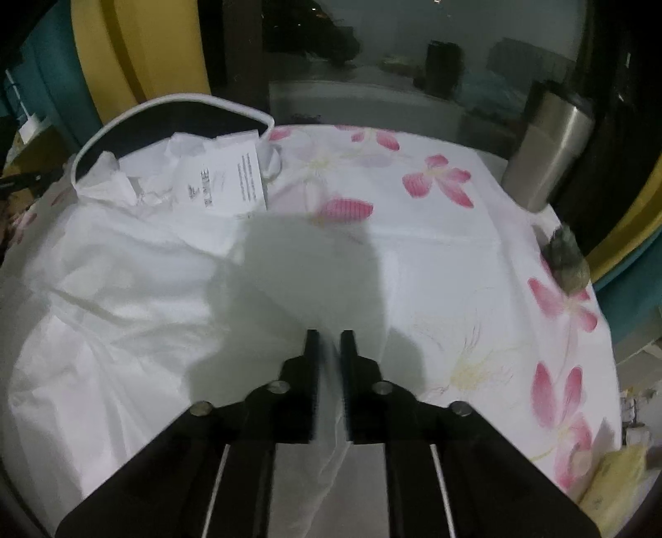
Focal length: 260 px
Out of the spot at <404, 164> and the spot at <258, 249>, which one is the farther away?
spot at <404, 164>
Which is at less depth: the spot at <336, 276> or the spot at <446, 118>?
spot at <336, 276>
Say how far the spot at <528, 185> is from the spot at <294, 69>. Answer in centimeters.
42.6
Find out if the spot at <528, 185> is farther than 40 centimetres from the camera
nope
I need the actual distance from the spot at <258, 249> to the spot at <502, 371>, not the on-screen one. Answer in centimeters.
18.3
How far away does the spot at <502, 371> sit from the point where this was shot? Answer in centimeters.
12.4
